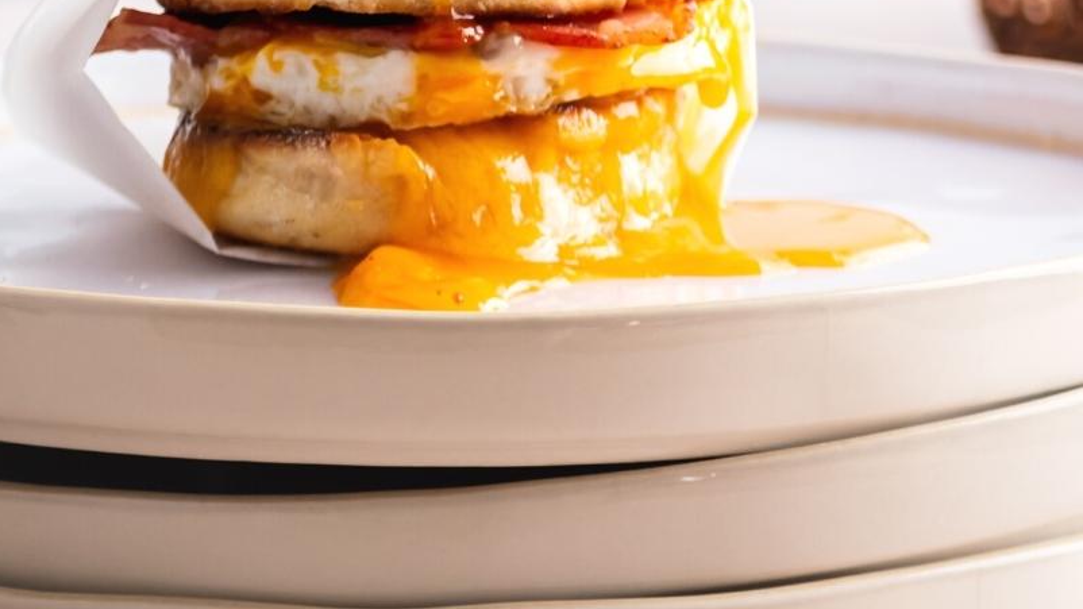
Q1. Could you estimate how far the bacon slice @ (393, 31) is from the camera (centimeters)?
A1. The camera is 55.9 centimeters from the bacon slice @ (393, 31).

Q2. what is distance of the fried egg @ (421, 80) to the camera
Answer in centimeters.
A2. It's 55.6 centimeters away.

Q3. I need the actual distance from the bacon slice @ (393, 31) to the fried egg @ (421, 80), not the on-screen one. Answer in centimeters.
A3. approx 1.0 centimeters

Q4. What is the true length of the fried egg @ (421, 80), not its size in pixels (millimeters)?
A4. Around 88 millimeters, longest side.

